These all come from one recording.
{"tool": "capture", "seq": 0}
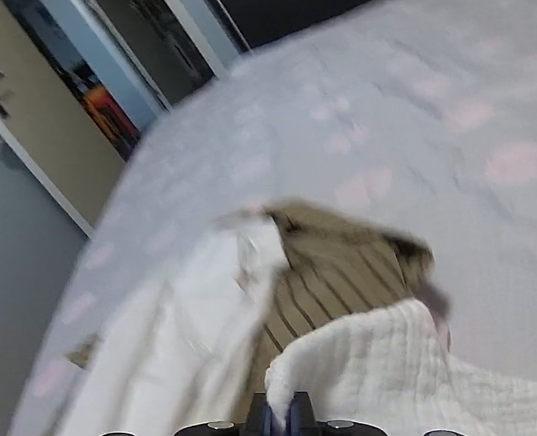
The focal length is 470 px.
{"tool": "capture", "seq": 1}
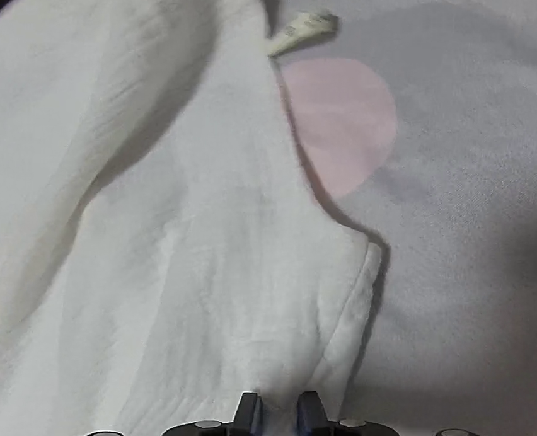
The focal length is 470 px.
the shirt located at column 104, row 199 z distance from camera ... 0.226 meters
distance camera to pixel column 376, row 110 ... 0.196 meters
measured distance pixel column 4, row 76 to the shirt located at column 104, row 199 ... 0.210 meters
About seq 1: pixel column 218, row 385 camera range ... 0.170 meters
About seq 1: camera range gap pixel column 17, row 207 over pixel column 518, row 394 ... 0.134 meters
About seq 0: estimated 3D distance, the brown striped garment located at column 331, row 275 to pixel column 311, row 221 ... 0.100 meters
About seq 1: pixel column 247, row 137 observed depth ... 0.212 meters
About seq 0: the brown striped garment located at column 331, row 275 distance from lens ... 0.308 meters
